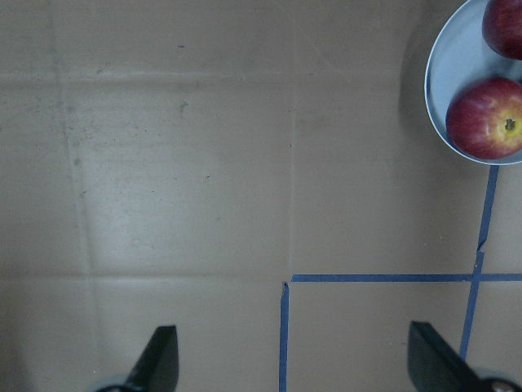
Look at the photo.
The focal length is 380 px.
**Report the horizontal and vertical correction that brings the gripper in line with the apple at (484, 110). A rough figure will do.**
Right by 19 cm, up by 12 cm.

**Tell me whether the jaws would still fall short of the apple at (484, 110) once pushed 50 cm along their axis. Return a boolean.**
False

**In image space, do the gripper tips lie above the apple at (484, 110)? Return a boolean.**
False.

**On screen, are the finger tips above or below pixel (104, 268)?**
Below.

